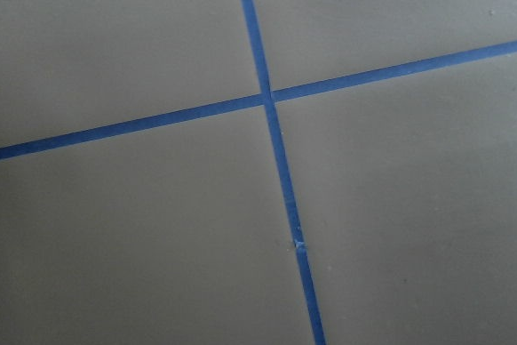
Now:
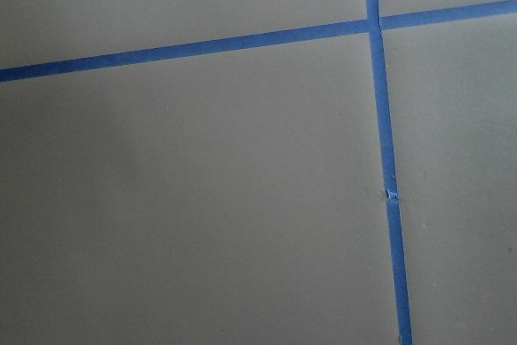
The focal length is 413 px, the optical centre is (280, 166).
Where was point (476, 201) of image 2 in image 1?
[372, 242]
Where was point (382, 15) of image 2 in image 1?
[273, 89]
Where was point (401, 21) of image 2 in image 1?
[290, 93]
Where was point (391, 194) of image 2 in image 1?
[298, 243]
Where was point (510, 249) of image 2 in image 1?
[404, 280]
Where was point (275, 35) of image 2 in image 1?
[181, 113]
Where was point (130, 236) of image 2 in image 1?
[65, 307]
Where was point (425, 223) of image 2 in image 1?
[330, 266]
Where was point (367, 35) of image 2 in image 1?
[262, 107]
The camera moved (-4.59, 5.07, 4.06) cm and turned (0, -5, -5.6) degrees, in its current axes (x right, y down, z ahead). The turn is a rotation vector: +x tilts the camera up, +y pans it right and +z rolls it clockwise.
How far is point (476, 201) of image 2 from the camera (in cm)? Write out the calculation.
Same point in image 1: (372, 242)
Lens distortion: small
With the camera's turn undone = (372, 242) rotated by (0, 5, 5.6) degrees = (402, 254)
Disparity in x = 402 − 476 = -74 px
Pixels from centre = 402 − 280 = 122 px
Depth = (focal length × move right − pixels from centre × move ahead) ÷ disparity = (413 × (-4.59) − 122 × 4.06) ÷ (-74) = (-1895.67 − 495.32) ÷ (-74) = -2390.99 ÷ (-74) = 32.3 cm
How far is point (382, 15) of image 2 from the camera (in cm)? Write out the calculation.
Same point in image 1: (273, 89)
Lens distortion: small
With the camera's turn undone = (273, 89) rotated by (0, 5, 5.6) degrees = (317, 90)
Disparity in y = 90 − 15 = 75 px
Pixels from centre = 90 − 166 = -76 px
Depth = (focal length × move down − pixels from centre × move ahead) ÷ disparity = (413 × 5.07 − (-76) × 4.06) ÷ 75 = (2093.91 − (-308.56)) ÷ 75 = 2402.47 ÷ 75 = 32.0 cm
